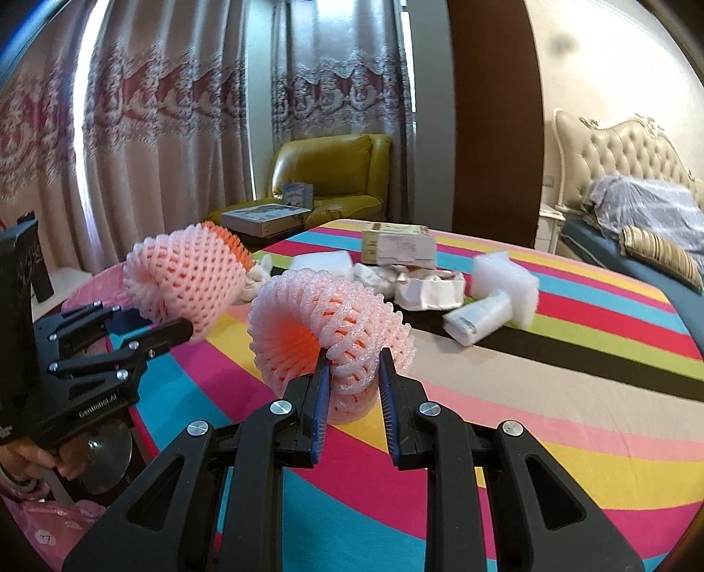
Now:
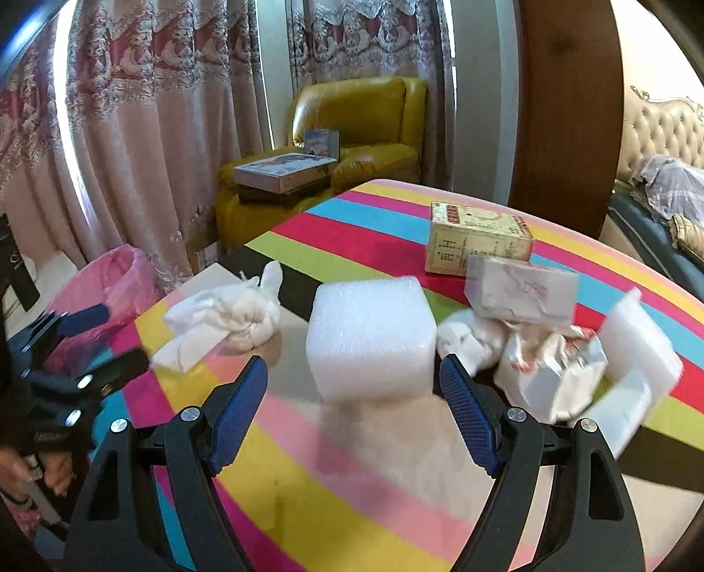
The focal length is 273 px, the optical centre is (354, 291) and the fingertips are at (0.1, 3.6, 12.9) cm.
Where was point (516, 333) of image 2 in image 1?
[402, 272]
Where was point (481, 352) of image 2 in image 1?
[381, 281]
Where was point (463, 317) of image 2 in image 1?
[371, 267]
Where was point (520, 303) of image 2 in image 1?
[400, 254]
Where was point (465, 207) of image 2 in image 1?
[387, 224]
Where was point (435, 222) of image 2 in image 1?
[362, 230]
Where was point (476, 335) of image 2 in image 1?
[378, 274]
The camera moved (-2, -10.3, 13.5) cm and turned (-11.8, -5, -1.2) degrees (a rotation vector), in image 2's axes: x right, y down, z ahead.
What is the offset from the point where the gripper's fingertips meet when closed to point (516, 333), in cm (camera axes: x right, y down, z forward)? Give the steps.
In image 1: (402, 272)
Lens distortion: noticeable, but triangulation still works here
With the camera's turn undone = (402, 272) rotated by (11.8, 5, 1.2) degrees = (430, 214)
Shift in y = 214 - 333 = -119 px
Pixels from centre = 214 - 291 = -77 px
Depth = (focal length · move down - pixels from centre · move ahead) / shift = (273 · (-10.3) - (-77) · 13.5) / (-119) = (-2811.9 - (-1039.5)) / (-119) = -1772.4 / (-119) = 14.9 cm
Right of the camera ≈ 10.3 cm
Down from the camera ≈ 2.7 cm
From the fingertips = (right, down, depth) - fingertips = (10.3, 2.7, 14.9) - (0.1, 3.6, 12.9) = (10.2, -0.9, 2.0) cm
Would the fingertips close on that exact spot? no
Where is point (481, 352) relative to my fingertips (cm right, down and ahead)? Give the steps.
In image 1: (381, 281)
Lens distortion: small
With the camera's turn undone = (381, 281) rotated by (11.8, 5, 1.2) degrees = (407, 224)
Shift in y = 224 - 352 = -128 px
Pixels from centre = 224 - 291 = -67 px
Depth = (focal length · move down - pixels from centre · move ahead) / shift = (273 · (-10.3) - (-67) · 13.5) / (-128) = (-2811.9 - (-904.5)) / (-128) = -1907.4 / (-128) = 14.9 cm
Right of the camera ≈ 7.6 cm
Down from the camera ≈ 3.7 cm
From the fingertips = (right, down, depth) - fingertips = (7.6, 3.7, 14.9) - (0.1, 3.6, 12.9) = (7.5, 0.1, 2.0) cm
Would the fingertips close on that exact spot? no
